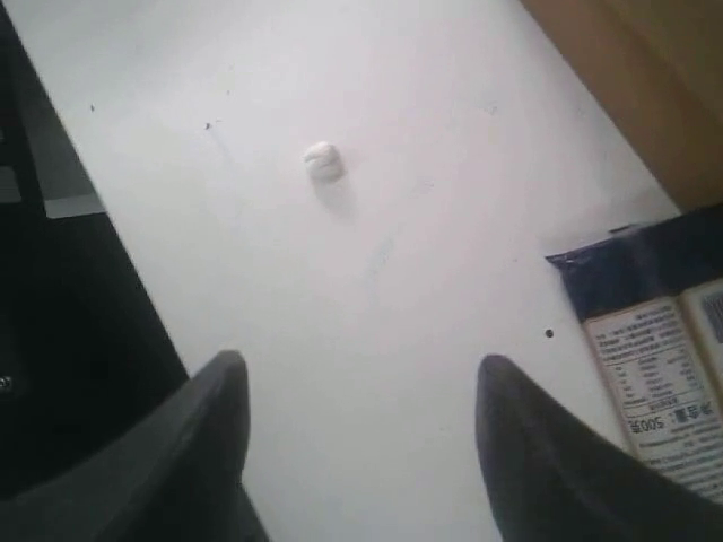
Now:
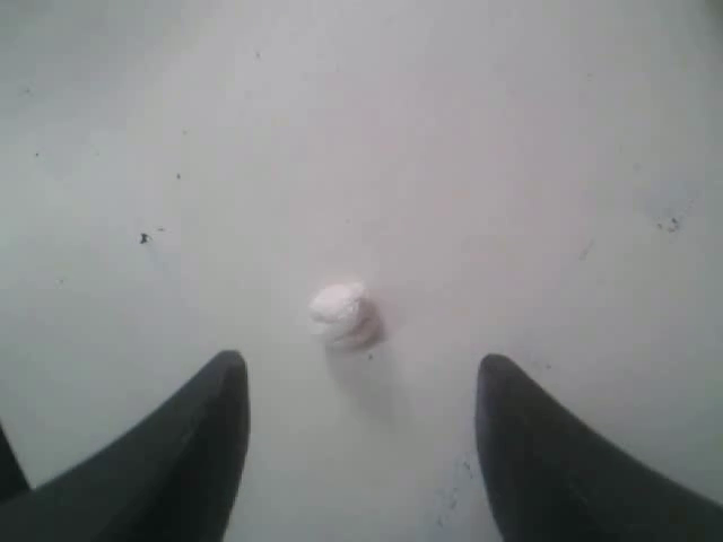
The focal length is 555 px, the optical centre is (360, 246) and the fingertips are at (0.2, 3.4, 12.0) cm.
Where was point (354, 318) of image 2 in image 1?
[328, 154]
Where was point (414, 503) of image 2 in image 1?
[362, 262]
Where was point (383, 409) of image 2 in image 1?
[345, 211]
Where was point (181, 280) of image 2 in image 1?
[229, 147]
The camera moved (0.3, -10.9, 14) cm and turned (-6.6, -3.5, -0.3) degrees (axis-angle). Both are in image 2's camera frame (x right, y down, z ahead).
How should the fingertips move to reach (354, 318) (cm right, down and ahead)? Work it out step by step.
Same point in image 1: (328, 154)
Lens distortion: small
Corrected for the turn = (328, 154) rotated by (6.6, 3.5, 0.3) degrees = (362, 87)
Shift in y = 87 - 318 = -231 px
Pixels from centre = 87 - 246 = -159 px
Depth = (focal length * move down - pixels from centre * move ahead) / shift = (555 * (-10.9) - (-159) * 14) / (-231) = (-6049.5 - (-2226)) / (-231) = -3823.5 / (-231) = 16.6 cm
Right of the camera = (x - centre x) * depth / focal length = (354 - 360) * 16.6 / 555 = -0.2 cm
Down from the camera = (y - centre y) * depth / focal length = (318 - 246) * 16.6 / 555 = 2.2 cm
From the fingertips = (right, down, depth) - fingertips = (-0.2, 2.2, 16.6) - (0.2, 3.4, 12.0) = (-0.4, -1.2, 4.6) cm
Between the fingers? no
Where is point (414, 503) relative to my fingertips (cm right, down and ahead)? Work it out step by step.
Same point in image 1: (362, 262)
Lens distortion: small
Corrected for the turn = (362, 262) rotated by (6.6, 3.5, 0.3) degrees = (396, 198)
Shift in y = 198 - 503 = -305 px
Pixels from centre = 198 - 246 = -48 px
Depth = (focal length * move down - pixels from centre * move ahead) / shift = (555 * (-10.9) - (-48) * 14) / (-305) = (-6049.5 - (-672)) / (-305) = -5377.5 / (-305) = 17.6 cm
Right of the camera ≈ 1.7 cm
Down from the camera ≈ 8.0 cm
From the fingertips = (right, down, depth) - fingertips = (1.7, 8.0, 17.6) - (0.2, 3.4, 12.0) = (1.5, 4.6, 5.6) cm
Between the fingers? no
